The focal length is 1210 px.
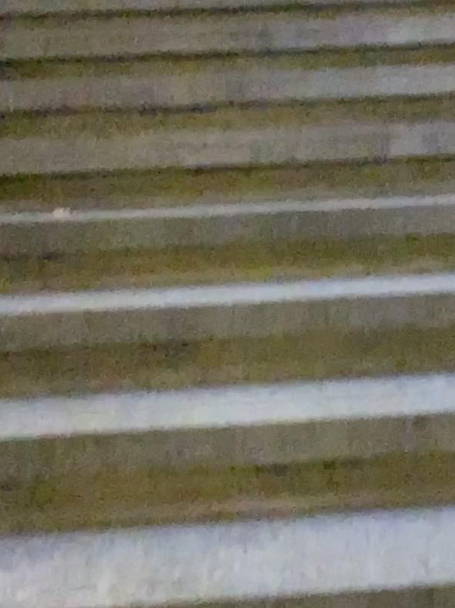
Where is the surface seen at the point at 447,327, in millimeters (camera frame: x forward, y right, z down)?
(2141, 393, 42)

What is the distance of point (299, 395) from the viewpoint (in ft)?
6.47

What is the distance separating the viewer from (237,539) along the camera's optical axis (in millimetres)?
1621

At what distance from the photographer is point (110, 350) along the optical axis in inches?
87.5

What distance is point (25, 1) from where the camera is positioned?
3.62 metres

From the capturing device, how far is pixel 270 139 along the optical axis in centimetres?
279

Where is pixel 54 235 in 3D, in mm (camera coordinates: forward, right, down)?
(2532, -352, -137)

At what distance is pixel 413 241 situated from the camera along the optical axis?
2.49 m

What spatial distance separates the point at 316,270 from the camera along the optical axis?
2428mm

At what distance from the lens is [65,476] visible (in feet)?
6.27

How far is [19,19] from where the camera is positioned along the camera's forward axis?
351 cm
